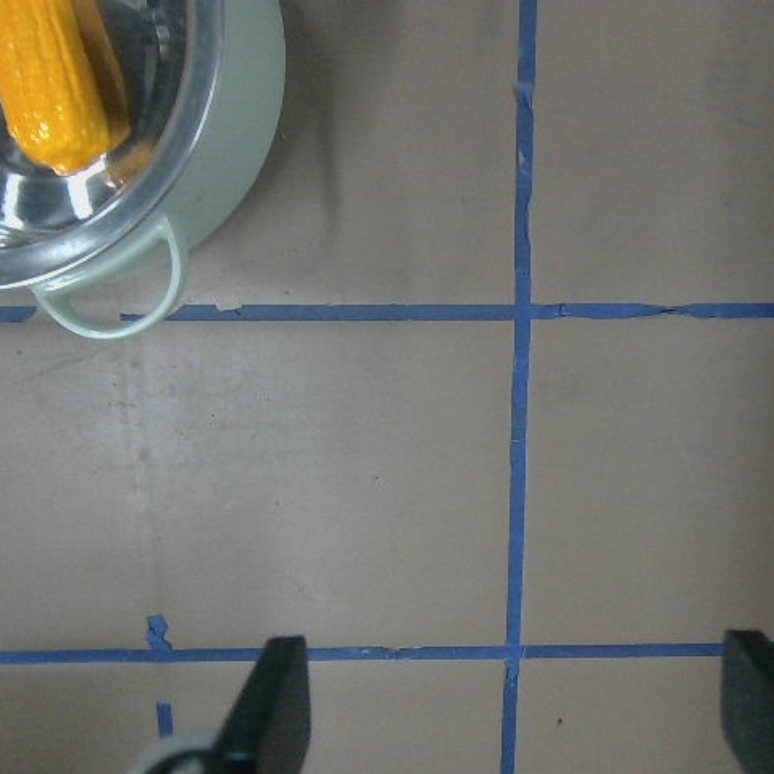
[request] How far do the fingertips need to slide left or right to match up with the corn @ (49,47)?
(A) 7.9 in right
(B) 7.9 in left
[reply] B
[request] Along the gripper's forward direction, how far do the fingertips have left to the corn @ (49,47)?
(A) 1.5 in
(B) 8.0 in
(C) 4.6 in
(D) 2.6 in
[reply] B
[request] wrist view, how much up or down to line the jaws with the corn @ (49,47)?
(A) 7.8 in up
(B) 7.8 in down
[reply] A
